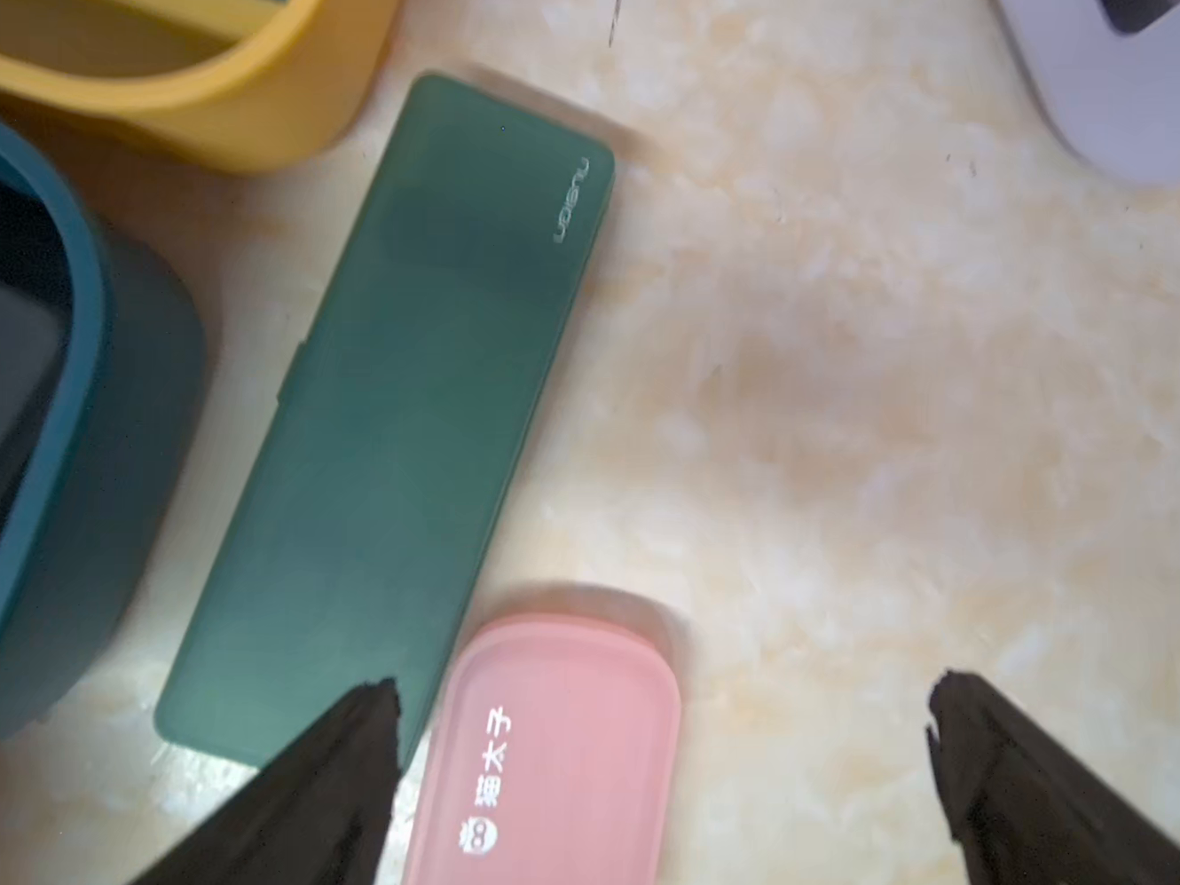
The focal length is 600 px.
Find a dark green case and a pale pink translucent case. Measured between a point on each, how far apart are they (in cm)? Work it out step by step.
Dark green case: at (337, 592), depth ≈ 17.4 cm
Pale pink translucent case: at (556, 725), depth ≈ 19.5 cm
Offset in the image plane ≈ 7.7 cm
Depth offset = 19.5 − 17.4 = 2.1 cm
Total distance = √(offset in the image plane² + depth offset²) = √(7.7² + 2.1²) = 8.0 cm
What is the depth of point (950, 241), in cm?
24.4
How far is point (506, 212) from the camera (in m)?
0.193
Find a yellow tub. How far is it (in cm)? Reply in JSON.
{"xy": [219, 75], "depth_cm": 14.4}
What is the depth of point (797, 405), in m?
0.226
